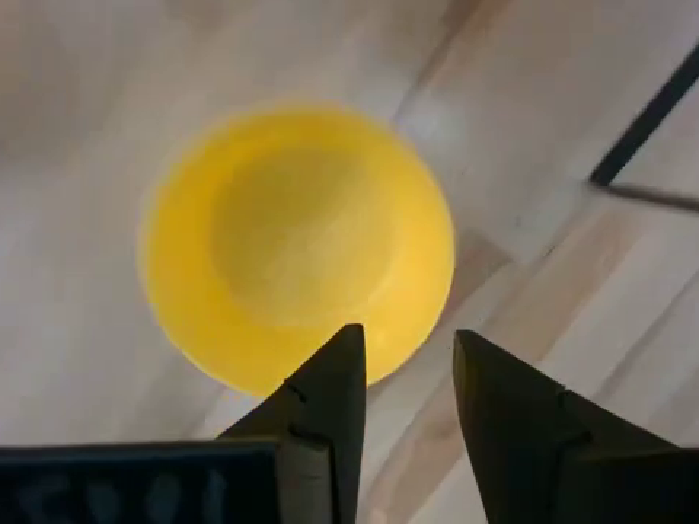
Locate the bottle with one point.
no bottle in view
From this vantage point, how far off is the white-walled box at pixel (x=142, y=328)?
white-walled box not visible
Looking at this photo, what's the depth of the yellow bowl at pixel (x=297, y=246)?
22.4 cm
